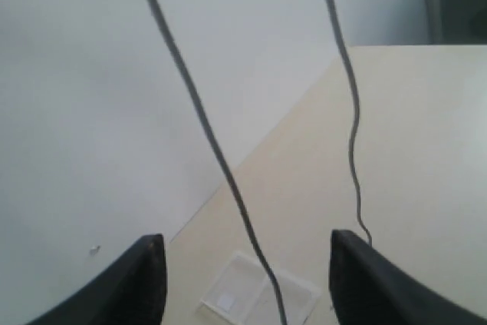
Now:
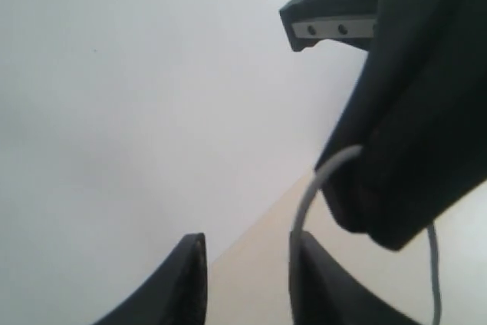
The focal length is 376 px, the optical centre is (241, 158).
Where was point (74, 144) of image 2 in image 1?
[85, 51]
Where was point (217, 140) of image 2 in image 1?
[230, 37]
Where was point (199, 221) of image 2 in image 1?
[221, 123]
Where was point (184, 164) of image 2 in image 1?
[199, 65]
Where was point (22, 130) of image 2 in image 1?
[31, 41]
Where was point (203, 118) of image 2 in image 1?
[213, 14]
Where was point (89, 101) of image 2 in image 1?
[91, 5]
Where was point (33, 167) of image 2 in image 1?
[50, 78]
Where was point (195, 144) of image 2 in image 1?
[207, 43]
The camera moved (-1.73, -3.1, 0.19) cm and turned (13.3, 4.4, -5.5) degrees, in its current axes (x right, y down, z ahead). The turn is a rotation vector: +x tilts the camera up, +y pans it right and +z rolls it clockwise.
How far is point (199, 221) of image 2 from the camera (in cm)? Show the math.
Match in image 1: (221, 123)
Lens distortion: small
Without the rotation = (221, 123) rotated by (-13.3, -4.4, 5.5) degrees = (191, 207)
Shift in y = 207 - 221 = -14 px
Pixels from centre = 207 - 158 = 49 px
Depth = (focal length * move down - pixels from centre * move ahead) / shift = (376 * (-3.1) - 49 * 0.19) / (-14) = (-1165.6 - 9.31) / (-14) = -1174.91 / (-14) = 83.9 cm
